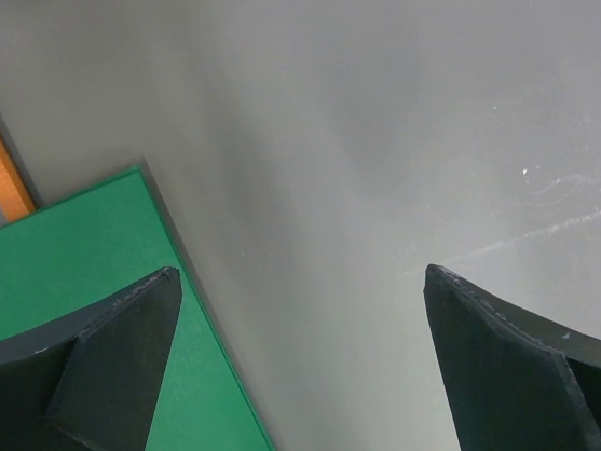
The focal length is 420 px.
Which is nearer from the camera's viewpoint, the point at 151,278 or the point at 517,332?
the point at 517,332

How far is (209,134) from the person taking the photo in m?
0.293

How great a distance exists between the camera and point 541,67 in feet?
0.839

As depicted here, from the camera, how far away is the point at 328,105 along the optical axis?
0.278 m

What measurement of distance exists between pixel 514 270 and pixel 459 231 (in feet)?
0.149

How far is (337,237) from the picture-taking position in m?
0.296

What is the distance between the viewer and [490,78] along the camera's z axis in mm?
261

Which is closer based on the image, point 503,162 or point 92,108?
point 503,162

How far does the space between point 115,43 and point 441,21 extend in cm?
21.9

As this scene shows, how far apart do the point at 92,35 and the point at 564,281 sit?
365 millimetres

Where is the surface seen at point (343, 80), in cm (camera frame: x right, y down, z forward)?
(2.8, -9.5, 27.4)

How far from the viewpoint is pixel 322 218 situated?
11.59 inches

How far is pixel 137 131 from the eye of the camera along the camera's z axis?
300 mm

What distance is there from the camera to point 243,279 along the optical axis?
312 mm

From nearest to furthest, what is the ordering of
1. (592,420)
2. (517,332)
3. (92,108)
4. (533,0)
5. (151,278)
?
(592,420) < (517,332) < (151,278) < (533,0) < (92,108)

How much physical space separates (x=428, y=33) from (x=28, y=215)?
29.7cm

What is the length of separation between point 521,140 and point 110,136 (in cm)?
28.1

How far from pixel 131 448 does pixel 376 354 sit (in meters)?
0.228

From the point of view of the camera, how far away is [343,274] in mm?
300

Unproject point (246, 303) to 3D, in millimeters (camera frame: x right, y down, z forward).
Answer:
(-40, 58, 316)

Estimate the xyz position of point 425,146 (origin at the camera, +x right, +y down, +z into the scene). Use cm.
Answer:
(8.2, -5.2, 27.5)

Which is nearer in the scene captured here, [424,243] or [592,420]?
[592,420]

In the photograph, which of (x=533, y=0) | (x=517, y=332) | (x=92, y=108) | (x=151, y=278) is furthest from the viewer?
(x=92, y=108)
